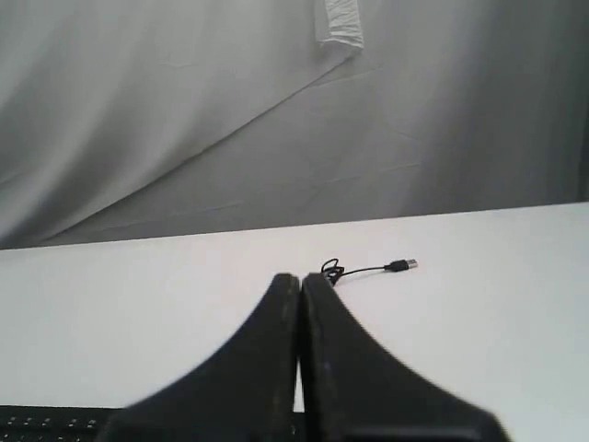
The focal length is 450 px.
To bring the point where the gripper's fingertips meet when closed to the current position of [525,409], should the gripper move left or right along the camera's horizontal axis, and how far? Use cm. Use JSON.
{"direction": "right", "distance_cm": 16.8}

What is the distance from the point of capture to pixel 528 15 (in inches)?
28.76

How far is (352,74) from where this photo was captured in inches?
32.37

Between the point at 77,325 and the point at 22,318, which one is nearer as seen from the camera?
the point at 77,325

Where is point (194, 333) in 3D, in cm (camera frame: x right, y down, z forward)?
(-10.7, 14.1, 48.7)

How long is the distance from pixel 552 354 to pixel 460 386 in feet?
0.270

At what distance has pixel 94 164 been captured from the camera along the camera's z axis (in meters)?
0.992

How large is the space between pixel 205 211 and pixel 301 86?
14.46 inches

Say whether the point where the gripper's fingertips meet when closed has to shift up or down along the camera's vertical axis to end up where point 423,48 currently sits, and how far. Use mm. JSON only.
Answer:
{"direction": "up", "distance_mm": 297}

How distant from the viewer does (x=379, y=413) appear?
0.055 meters

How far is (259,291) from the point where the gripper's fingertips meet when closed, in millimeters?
417

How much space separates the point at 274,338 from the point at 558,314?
413 mm

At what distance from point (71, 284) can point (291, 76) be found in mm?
503

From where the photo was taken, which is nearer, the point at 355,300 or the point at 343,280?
the point at 355,300

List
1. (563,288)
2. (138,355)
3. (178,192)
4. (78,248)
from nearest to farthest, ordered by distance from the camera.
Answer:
1. (563,288)
2. (138,355)
3. (78,248)
4. (178,192)

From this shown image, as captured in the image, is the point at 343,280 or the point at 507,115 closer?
the point at 343,280

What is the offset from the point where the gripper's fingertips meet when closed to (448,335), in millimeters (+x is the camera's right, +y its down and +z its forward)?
(138, 87, 293)

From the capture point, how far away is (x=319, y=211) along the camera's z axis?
0.976 meters

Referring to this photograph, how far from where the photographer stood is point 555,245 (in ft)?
1.630

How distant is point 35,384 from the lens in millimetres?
469

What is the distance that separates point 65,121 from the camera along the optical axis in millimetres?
949

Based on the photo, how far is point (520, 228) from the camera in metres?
0.536

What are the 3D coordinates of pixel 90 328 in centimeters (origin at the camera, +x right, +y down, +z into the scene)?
(-23.9, 14.7, 53.6)

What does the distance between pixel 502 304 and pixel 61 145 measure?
910 millimetres

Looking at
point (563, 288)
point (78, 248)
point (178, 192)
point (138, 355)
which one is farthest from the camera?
point (178, 192)

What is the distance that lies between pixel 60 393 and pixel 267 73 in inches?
23.87

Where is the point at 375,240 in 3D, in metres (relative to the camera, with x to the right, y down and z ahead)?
(0.103, 0.049, 0.575)
